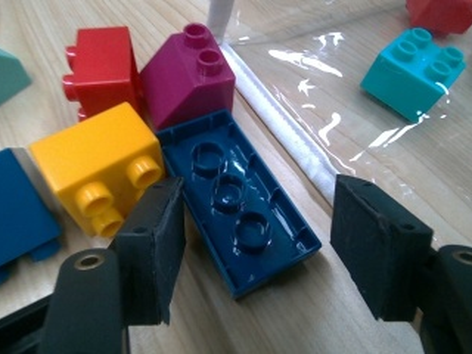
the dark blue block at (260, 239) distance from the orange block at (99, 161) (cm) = 5.4
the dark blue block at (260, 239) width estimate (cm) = 3.0
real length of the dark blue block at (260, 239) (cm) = 6.2
